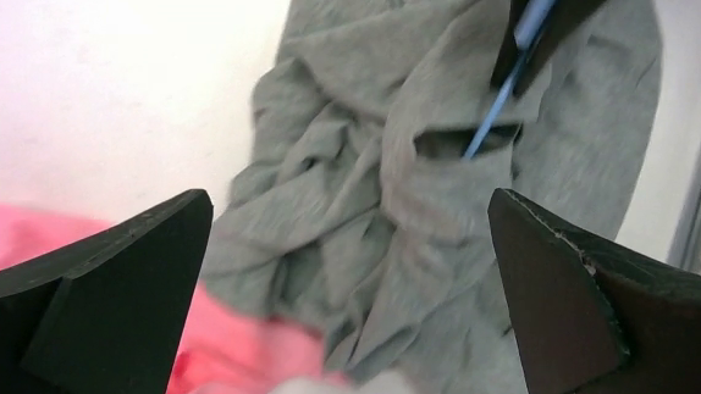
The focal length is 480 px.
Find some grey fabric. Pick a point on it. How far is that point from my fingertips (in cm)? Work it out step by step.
Where the fingertips would meet: at (347, 200), depth ≈ 14.9 cm
Grey fabric: at (353, 233), depth ≈ 26.5 cm
Forward = object depth - fingertip depth = 26.5 - 14.9 = 11.6 cm
Right of the fingertips ≈ -0.1 cm
Down from the fingertips ≈ 3.1 cm
Total distance = √(forward² + right² + down²) = √(11.6² + (-0.1)² + 3.1²) = 12.0 cm
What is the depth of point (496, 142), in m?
0.234
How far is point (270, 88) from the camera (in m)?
0.303
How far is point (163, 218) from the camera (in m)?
0.118
